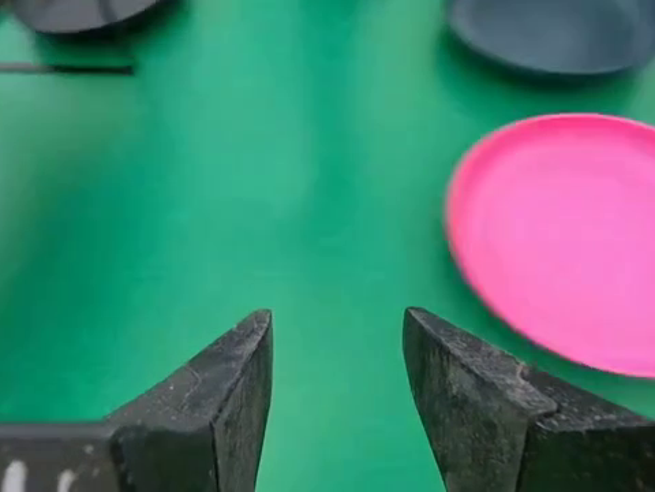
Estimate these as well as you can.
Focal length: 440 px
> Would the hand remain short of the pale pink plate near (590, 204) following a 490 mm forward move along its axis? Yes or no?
No
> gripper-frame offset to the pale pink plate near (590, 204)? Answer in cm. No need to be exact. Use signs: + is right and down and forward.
(20, 2, 22)
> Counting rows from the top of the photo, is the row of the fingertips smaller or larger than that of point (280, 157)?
Larger
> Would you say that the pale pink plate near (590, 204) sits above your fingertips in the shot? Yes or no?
Yes
